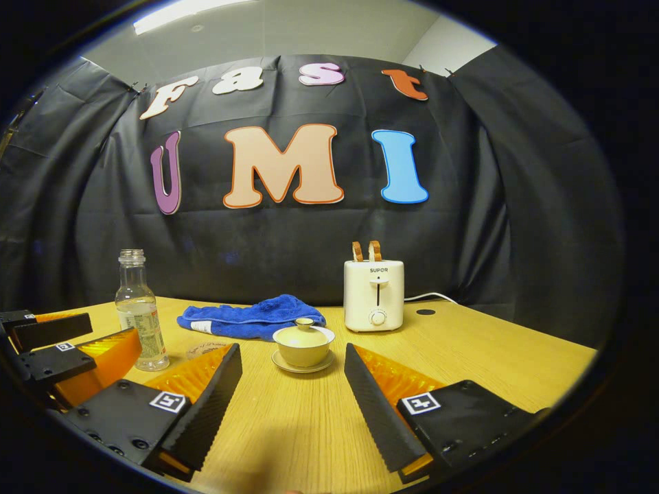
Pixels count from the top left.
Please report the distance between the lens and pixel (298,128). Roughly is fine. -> 0.64 m
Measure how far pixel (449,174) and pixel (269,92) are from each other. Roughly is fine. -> 0.76 m
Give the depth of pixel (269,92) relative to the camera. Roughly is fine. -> 0.64 m
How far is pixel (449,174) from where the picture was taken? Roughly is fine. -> 0.66 m
